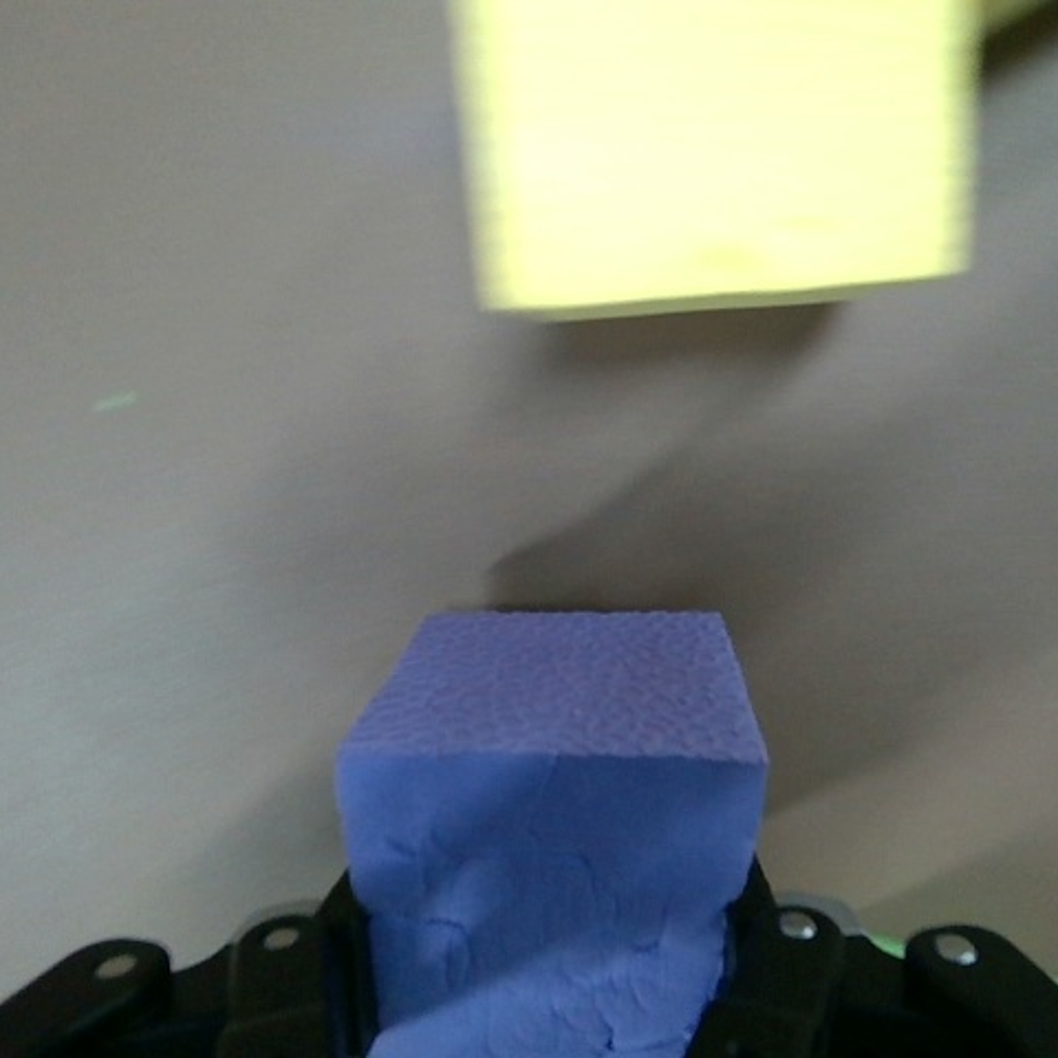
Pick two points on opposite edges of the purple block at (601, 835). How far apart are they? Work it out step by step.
True size ≈ 5.6 cm
Endpoints: (344, 835), (754, 835)
Apparent size = 754 - 344 = 410 px
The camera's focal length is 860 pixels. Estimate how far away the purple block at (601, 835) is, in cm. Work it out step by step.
Depth = focal length * true size / apparent size = 860 * 5.6 / 410 = 11.7 cm
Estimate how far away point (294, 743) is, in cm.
19.0
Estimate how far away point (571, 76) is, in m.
0.102
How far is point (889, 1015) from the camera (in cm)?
10.3
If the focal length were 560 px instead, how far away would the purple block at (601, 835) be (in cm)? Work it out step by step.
Depth = focal length * true size / apparent size = 560 * 5.6 / 410 = 7.6 cm
